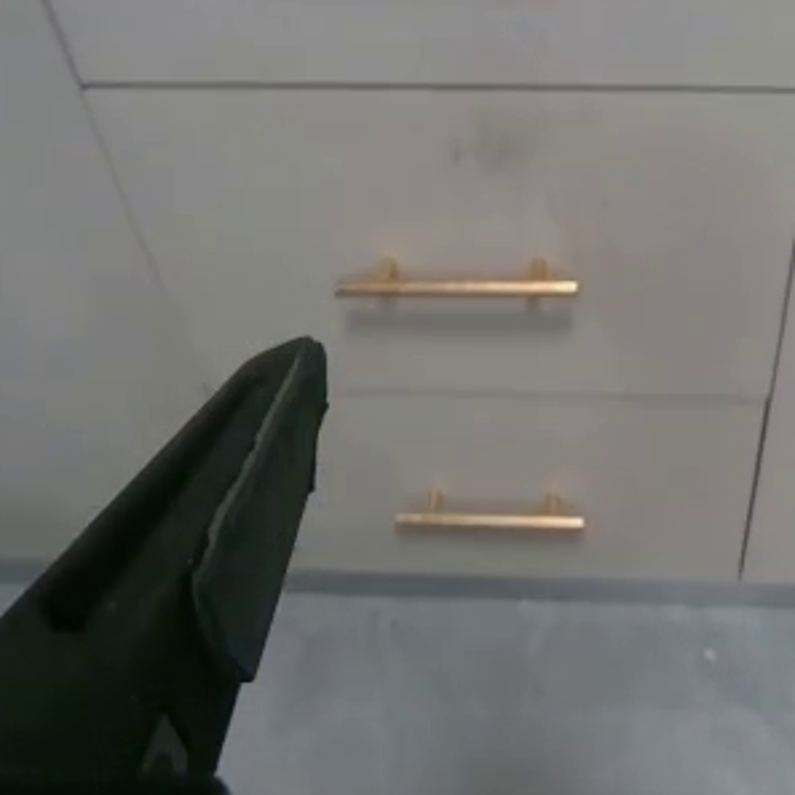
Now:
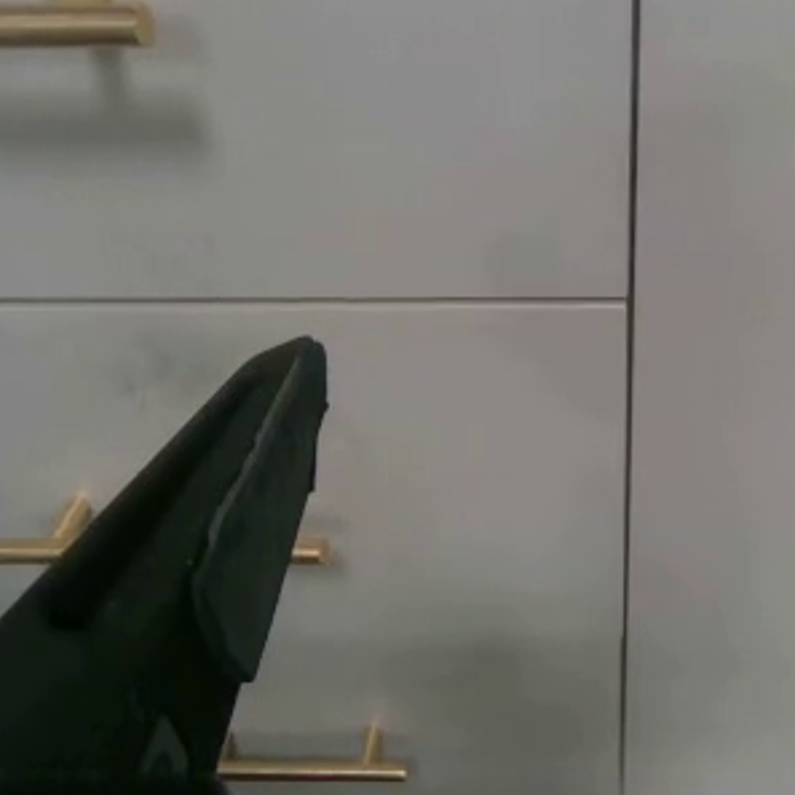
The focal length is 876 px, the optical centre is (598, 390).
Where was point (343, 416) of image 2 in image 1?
[596, 181]
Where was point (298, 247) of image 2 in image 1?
[599, 44]
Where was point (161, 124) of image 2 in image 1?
out of view
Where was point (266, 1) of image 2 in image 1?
out of view
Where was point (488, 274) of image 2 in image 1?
[714, 64]
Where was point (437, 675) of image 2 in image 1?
[607, 434]
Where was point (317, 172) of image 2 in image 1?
out of view
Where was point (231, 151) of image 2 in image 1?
out of view
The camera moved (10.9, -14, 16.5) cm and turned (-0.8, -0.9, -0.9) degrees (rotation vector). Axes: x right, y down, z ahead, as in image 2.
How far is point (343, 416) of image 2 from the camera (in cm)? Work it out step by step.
Same point in image 1: (596, 181)
Lens distortion: small
With the camera's turn undone = (596, 181) rotated by (0.8, 0.9, 0.9) degrees = (613, 168)
Parallax in x = 613 - 343 = 270 px
Pixels from centre = 613 - 598 = 15 px
Depth = (focal length * move right - pixels from centre * move ahead) / parallax = (876 * 10.9 - 15 * 16.5) / 270 = (9548.4 - 247.5) / 270 = 9300.9 / 270 = 34.4 cm
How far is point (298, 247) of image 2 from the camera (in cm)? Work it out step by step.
Same point in image 1: (599, 44)
Lens distortion: small
With the camera's turn undone = (599, 44) rotated by (0.8, 0.9, 0.9) degrees = (618, 30)
Parallax in x = 618 - 298 = 320 px
Pixels from centre = 618 - 598 = 20 px
Depth = (focal length * move right - pixels from centre * move ahead) / parallax = (876 * 10.9 - 20 * 16.5) / 320 = (9548.4 - 330) / 320 = 9218.4 / 320 = 28.8 cm
